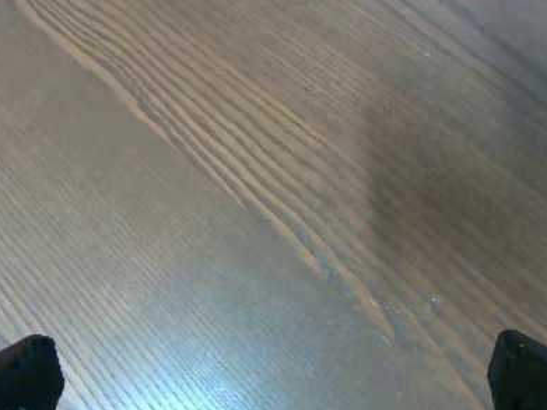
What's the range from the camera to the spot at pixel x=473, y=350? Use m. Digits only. 0.297
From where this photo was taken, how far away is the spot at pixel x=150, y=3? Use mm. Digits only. 385
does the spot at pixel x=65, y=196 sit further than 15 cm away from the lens yes
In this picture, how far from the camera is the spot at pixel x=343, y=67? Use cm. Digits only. 35.4
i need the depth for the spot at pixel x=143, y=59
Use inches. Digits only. 14.7
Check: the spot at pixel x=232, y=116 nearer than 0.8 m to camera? yes
